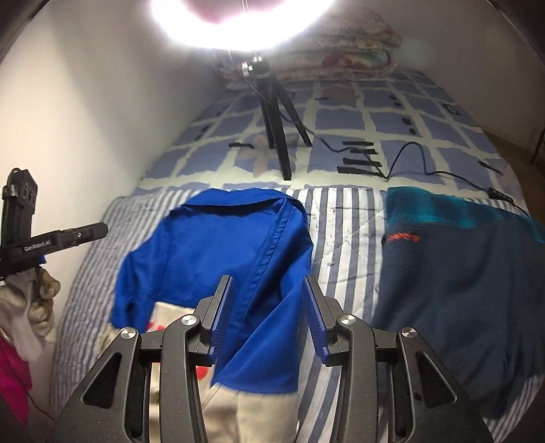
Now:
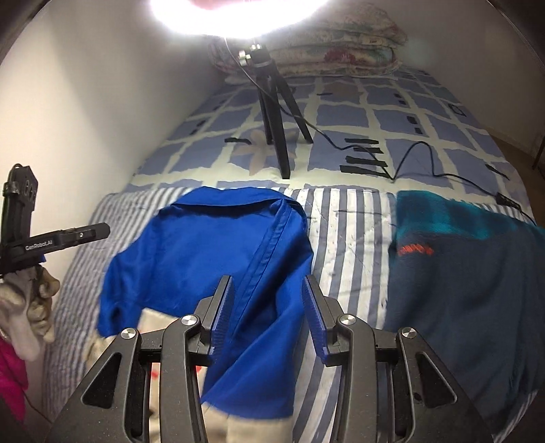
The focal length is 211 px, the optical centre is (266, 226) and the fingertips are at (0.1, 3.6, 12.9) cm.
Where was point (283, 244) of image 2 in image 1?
[286, 238]
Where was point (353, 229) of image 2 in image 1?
[349, 223]
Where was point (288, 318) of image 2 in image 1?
[291, 301]
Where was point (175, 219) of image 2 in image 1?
[185, 219]
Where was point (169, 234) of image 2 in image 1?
[179, 233]
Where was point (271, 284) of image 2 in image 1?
[275, 273]
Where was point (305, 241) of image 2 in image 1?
[306, 234]
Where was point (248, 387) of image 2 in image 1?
[256, 364]
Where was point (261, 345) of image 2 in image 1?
[267, 328]
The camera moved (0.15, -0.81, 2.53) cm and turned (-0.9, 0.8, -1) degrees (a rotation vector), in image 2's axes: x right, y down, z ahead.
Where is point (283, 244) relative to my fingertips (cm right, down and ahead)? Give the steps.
Match in image 1: (286, 238)
Lens distortion: small
With the camera's turn undone = (286, 238) rotated by (0.9, -0.8, 1) degrees = (283, 235)
Parallax in y = 235 - 244 = -9 px, too small to triangulate
Depth: about 19.8 cm
Right of the camera = (x - centre x) * depth / focal length = (283 - 266) * 19.8 / 211 = 1.6 cm
Down from the camera = (y - centre y) * depth / focal length = (244 - 226) * 19.8 / 211 = 1.7 cm
Offset = (right, down, depth) - fingertips = (1.6, 1.7, 19.8) - (0.1, 3.6, 12.9) = (1.5, -1.9, 6.9) cm
Would closing now pinch that exact spot? no
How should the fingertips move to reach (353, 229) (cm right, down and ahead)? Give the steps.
Match in image 1: (349, 223)
Lens distortion: small
With the camera's turn undone = (349, 223) rotated by (0.9, -0.8, 1) degrees = (346, 221)
Parallax in y = 221 - 229 = -8 px, too small to triangulate
Depth: about 22.1 cm
Right of the camera: about 9.8 cm
Down from the camera: about 0.3 cm
Offset = (right, down, depth) - fingertips = (9.8, 0.3, 22.1) - (0.1, 3.6, 12.9) = (9.7, -3.3, 9.2) cm
Would closing now pinch that exact spot? no
